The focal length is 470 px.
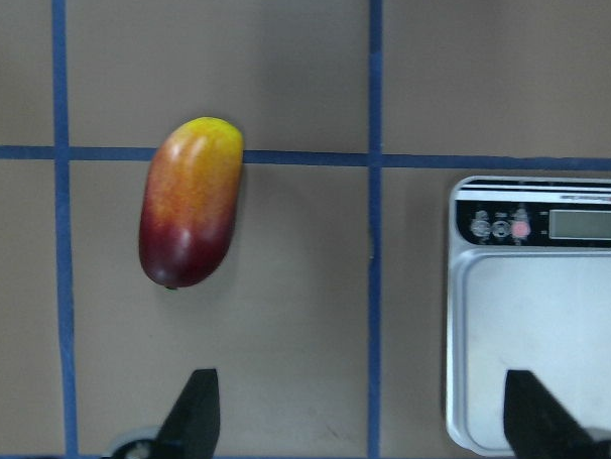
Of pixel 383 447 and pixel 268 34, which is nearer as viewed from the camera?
pixel 268 34

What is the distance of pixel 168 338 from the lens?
0.379m

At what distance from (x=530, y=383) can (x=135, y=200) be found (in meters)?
0.313

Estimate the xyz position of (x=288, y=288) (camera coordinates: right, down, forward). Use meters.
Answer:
(-0.013, 0.047, 0.378)

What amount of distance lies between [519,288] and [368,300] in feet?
0.380

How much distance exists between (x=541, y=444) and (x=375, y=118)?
287mm

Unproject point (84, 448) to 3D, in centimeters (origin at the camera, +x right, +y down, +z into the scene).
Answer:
(-17.9, 17.7, 38.4)

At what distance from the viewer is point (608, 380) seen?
1.179 feet

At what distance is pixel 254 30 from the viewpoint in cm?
35.8

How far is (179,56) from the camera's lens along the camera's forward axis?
35.8 cm

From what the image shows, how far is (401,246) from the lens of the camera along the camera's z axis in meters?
0.376

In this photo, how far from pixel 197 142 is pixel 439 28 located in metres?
0.204

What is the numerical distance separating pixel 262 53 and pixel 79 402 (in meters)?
0.310

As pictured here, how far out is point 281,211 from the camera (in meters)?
0.372

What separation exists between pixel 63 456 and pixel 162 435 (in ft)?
1.147

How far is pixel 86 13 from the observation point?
0.354 metres

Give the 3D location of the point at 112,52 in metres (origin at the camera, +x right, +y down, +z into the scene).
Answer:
(-0.145, -0.132, 0.357)

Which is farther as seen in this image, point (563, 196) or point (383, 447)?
point (383, 447)

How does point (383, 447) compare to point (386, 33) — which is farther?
point (383, 447)

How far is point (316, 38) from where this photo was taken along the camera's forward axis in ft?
1.179

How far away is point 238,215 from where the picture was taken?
371mm
